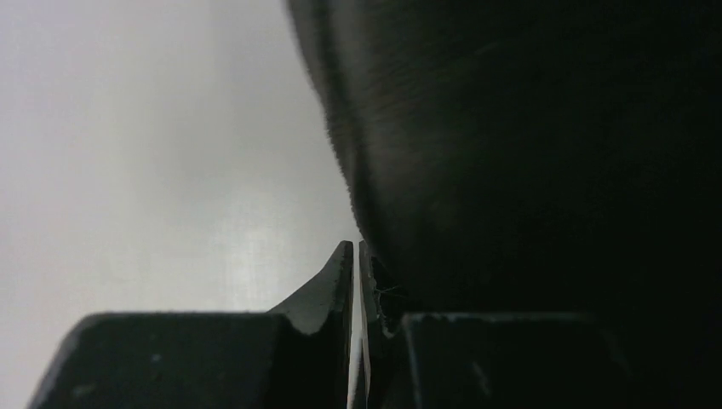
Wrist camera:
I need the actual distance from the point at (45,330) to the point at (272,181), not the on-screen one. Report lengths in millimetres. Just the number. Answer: 137
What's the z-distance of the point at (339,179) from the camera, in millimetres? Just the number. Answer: 171
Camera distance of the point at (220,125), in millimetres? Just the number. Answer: 168
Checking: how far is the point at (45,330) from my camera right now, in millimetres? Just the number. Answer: 182
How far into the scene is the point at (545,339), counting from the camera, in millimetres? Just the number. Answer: 32
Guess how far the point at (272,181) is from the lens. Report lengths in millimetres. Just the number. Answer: 171
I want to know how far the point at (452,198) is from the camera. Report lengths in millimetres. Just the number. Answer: 176
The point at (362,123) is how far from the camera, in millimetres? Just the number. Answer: 169
